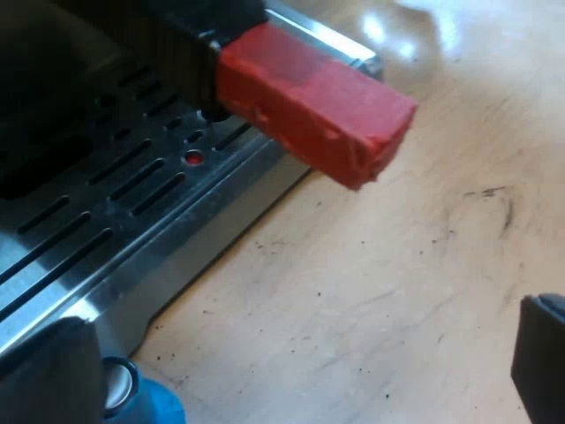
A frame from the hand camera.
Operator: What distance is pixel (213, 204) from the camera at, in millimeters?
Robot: 276 mm
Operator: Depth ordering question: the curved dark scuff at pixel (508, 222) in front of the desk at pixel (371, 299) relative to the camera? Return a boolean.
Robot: false
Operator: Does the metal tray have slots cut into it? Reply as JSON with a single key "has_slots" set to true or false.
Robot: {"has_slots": true}
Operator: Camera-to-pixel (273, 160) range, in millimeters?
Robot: 302 mm
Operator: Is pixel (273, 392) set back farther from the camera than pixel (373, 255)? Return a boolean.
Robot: false
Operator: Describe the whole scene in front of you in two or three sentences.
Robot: A shiny metal appliance with a slotted tray sits on a light brown, wood-like surface marked with dark specks and scuffs. A dark handle-like part with a red, block-shaped end sticks out over the surface. Dark gripper fingers show at the left and right edges, with a blue object near the left one.
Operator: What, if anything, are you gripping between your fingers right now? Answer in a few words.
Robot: Nothing, as far as I can see.
